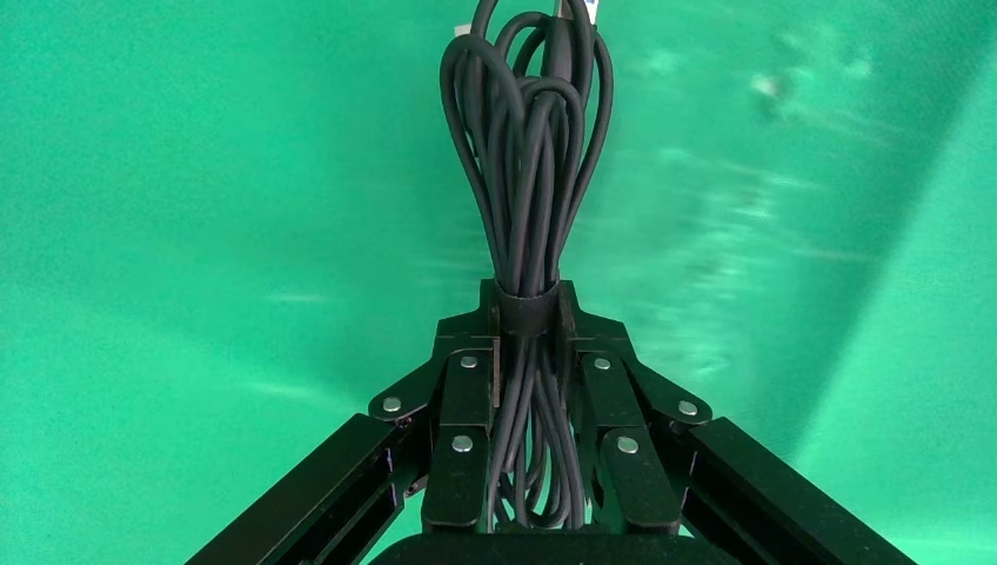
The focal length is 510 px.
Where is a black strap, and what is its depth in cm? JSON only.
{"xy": [528, 314], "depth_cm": 14.8}
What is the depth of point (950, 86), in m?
0.163
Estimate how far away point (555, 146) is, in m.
0.136
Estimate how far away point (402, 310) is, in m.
0.206
